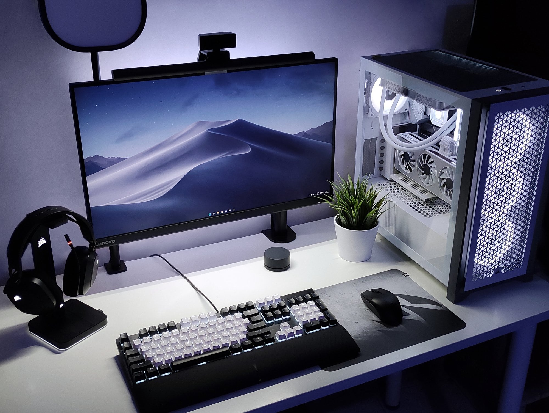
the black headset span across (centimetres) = 18
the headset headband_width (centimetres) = 16
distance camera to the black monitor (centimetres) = 174
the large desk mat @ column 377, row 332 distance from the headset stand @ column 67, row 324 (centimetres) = 62
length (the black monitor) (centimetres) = 54
